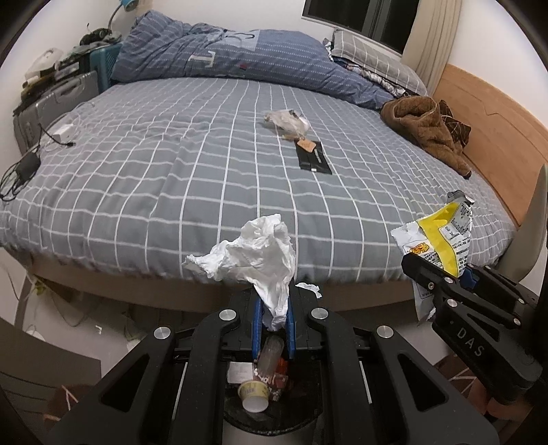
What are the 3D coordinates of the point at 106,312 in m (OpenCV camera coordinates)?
(-0.606, 0.321, 0.545)

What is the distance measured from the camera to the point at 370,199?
0.327 meters

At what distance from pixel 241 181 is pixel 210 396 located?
11.25 inches

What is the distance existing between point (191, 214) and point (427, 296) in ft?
0.856

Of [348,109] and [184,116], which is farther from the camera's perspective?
[348,109]

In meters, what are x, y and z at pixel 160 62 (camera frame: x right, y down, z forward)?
(-0.530, -0.771, 0.667)

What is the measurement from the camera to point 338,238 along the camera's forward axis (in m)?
0.273

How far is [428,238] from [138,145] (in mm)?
461

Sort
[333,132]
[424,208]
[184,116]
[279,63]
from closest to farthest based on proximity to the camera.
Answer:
[424,208], [184,116], [333,132], [279,63]

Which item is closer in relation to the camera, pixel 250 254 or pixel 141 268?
pixel 250 254

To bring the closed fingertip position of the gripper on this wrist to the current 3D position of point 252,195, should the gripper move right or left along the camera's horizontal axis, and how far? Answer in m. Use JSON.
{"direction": "left", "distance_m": 0.026}

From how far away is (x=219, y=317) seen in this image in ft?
0.243

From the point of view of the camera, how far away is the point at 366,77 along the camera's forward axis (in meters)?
0.853

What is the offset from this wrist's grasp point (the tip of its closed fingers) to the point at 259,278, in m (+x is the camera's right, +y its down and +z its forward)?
(-0.006, -0.007, -0.025)

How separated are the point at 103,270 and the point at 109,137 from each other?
0.298 meters

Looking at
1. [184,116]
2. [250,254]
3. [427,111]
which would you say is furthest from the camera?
[427,111]

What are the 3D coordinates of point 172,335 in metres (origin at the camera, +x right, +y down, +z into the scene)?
(-0.035, 0.039, 0.061)

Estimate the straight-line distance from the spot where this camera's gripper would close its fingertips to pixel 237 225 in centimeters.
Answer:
13.7

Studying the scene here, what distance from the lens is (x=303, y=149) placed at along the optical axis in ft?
1.330

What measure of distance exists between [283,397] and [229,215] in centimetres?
52.8

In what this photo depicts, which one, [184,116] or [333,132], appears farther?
[333,132]

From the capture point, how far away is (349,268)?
0.275 metres

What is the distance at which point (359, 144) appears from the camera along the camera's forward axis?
1.623ft

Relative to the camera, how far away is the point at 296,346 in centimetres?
6.4

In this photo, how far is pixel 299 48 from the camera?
2.446 ft

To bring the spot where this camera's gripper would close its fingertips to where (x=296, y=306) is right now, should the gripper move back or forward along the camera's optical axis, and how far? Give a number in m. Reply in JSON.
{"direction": "back", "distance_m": 0.046}

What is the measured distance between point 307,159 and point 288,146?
0.054 meters
